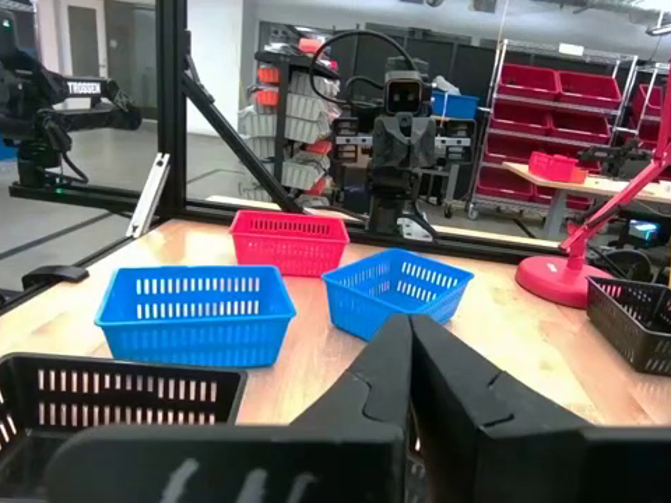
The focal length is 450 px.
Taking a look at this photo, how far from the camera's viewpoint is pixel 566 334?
0.52 meters

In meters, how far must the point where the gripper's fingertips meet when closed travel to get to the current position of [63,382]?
0.28

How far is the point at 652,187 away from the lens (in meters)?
2.39

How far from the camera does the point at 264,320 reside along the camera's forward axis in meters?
0.37

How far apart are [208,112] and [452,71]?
3.64 metres

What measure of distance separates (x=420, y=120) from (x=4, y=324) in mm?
478

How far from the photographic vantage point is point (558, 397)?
398 millimetres

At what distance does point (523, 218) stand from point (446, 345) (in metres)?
4.60

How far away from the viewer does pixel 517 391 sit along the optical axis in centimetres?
6.5

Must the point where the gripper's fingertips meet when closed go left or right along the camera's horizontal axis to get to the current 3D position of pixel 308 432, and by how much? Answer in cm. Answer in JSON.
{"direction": "left", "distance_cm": 1.9}

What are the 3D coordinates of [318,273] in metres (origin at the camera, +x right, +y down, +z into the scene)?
(-0.021, 0.028, 0.595)

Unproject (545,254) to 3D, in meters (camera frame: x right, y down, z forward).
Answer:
(0.366, 0.006, 0.766)

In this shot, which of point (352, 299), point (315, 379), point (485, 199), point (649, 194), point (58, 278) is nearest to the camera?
point (315, 379)

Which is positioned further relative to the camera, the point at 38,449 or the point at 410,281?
the point at 410,281

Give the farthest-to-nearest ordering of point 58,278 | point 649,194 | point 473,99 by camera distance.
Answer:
point 473,99, point 649,194, point 58,278

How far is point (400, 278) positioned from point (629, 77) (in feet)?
13.70

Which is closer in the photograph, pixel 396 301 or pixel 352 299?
pixel 352 299

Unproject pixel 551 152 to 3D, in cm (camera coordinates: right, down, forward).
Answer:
(182.9, -83.4, 372.8)

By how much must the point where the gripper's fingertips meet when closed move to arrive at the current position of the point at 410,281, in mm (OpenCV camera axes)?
(77, 18, 454)

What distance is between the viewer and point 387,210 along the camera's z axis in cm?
74.0

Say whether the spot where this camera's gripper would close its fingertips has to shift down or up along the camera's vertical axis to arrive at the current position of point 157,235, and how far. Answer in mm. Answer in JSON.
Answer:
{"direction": "up", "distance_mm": 43}

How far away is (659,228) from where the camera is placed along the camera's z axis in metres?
3.17

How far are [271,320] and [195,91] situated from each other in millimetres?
473

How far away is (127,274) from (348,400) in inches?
16.48

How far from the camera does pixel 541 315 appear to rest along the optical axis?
1.849ft

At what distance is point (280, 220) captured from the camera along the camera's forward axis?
66.9 cm
